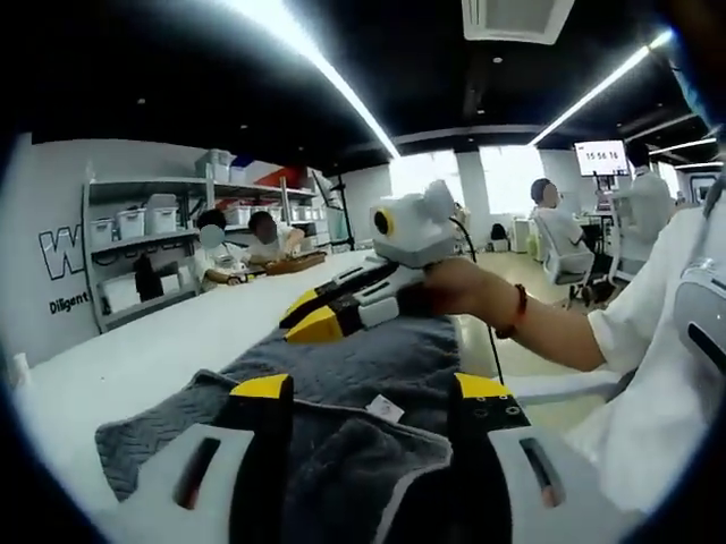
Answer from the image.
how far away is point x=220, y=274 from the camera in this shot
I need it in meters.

approx. 1.304 meters

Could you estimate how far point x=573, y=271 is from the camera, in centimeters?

approx. 123.9 centimeters

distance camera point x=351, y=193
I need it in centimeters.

approx. 607.0 centimeters

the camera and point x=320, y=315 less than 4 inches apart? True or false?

false

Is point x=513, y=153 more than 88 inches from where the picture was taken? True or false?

true

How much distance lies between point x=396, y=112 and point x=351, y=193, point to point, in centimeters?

approx. 281.5 centimeters

